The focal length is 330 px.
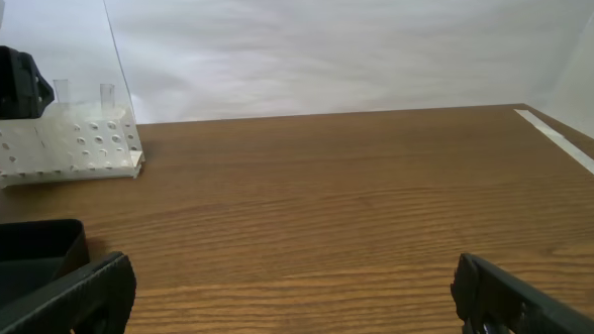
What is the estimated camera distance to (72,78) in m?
0.555

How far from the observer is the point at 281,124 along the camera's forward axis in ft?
1.990

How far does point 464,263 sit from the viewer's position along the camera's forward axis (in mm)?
90

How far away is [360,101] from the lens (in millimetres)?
643

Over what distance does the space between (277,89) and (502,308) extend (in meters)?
0.570

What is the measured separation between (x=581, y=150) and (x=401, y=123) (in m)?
0.277

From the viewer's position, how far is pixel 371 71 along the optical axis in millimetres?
612

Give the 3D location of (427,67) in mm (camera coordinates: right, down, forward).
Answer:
(245, -187, 621)

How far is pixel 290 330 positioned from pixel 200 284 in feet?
0.316

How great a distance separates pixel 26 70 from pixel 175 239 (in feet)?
0.749

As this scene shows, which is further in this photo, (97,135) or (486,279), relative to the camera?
(97,135)

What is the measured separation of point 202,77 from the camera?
58.3 cm

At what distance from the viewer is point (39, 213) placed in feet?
1.286

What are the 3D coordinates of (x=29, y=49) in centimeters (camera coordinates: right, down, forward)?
(-43.0, -18.9, 52.5)

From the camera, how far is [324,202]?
0.413 m

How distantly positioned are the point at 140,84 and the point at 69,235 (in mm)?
339

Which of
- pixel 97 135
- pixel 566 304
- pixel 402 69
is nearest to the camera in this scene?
pixel 566 304

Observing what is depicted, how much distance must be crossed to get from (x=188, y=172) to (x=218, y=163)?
45 millimetres

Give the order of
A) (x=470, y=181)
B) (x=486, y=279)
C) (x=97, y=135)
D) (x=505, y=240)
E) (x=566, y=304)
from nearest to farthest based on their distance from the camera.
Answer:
(x=486, y=279), (x=566, y=304), (x=505, y=240), (x=97, y=135), (x=470, y=181)

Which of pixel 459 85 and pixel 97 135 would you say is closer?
pixel 97 135

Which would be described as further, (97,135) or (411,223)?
(97,135)

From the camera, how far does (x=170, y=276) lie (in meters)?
0.312

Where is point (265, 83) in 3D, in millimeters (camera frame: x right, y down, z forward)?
(-58, -152, 602)
